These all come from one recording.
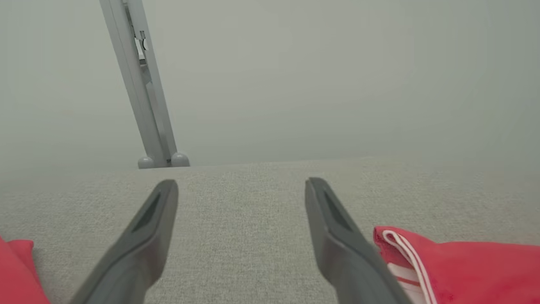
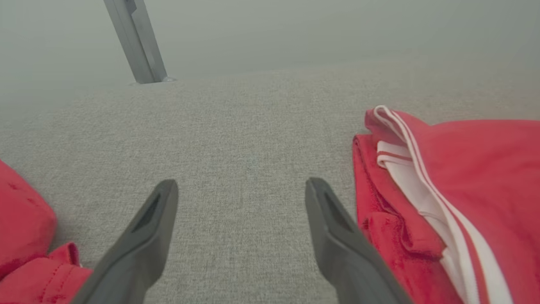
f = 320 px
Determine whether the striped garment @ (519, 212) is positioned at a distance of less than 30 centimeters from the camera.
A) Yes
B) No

A)

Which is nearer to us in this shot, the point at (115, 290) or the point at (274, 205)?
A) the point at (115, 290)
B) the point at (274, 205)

A)

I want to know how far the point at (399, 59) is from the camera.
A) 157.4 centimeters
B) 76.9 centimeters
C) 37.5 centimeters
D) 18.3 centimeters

C)

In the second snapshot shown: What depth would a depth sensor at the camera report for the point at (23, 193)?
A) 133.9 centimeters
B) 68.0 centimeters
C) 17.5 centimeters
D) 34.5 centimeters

C)

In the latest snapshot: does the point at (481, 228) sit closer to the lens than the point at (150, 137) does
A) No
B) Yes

B)

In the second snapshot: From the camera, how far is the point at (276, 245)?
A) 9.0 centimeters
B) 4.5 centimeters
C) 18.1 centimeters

C)

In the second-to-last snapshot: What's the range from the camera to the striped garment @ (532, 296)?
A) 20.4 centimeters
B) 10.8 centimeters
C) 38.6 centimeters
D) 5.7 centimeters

A)

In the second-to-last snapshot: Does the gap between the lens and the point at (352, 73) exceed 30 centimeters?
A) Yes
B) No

A)

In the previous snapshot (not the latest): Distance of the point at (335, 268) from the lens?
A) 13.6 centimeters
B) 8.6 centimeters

B)

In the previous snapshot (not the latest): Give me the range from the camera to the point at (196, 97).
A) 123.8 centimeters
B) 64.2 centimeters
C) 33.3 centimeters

B)

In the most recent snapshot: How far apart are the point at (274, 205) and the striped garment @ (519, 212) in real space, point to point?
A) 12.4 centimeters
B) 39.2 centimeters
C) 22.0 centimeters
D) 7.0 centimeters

A)

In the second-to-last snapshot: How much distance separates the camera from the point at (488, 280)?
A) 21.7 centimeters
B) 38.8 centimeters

A)

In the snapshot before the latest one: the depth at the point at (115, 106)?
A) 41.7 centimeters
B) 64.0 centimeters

B)

